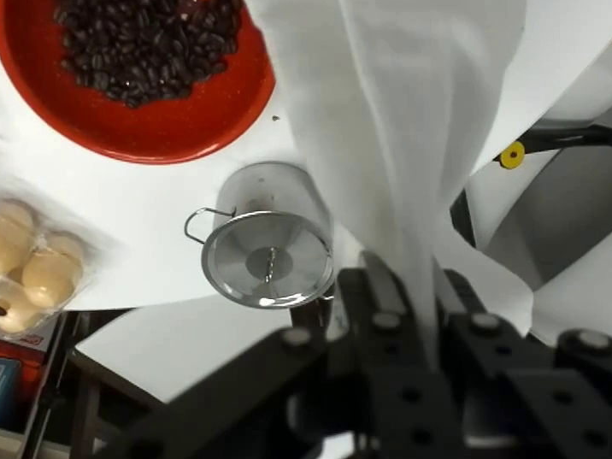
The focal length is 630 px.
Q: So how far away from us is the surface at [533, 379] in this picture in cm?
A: 10.5 centimetres
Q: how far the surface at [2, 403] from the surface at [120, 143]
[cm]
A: 118.6 centimetres
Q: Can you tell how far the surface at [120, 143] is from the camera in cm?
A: 40.7 centimetres
